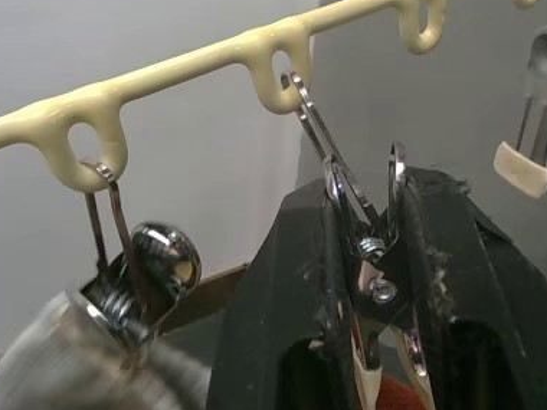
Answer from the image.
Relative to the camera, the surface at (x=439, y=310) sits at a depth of 6.6 centimetres.
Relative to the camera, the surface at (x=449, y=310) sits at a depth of 6.5 centimetres.
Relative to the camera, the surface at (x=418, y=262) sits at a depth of 7.4 centimetres.
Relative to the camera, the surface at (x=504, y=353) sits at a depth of 6.0 centimetres.
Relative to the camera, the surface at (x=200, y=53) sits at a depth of 11.2 centimetres.
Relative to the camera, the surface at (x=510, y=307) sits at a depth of 6.5 centimetres.
